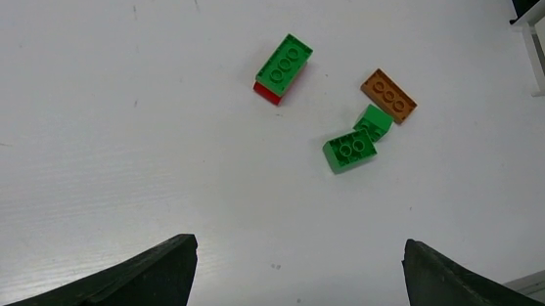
Query: Which way, rightward or leftward in the camera's view, must the orange-brown brick at (379, 87) be slid to knock into the green block at (277, 74)?
Result: leftward
Query: If this photo were printed on thin paper and viewed from the front, which side would the orange-brown brick at (379, 87) be on, right or left?
Result: right
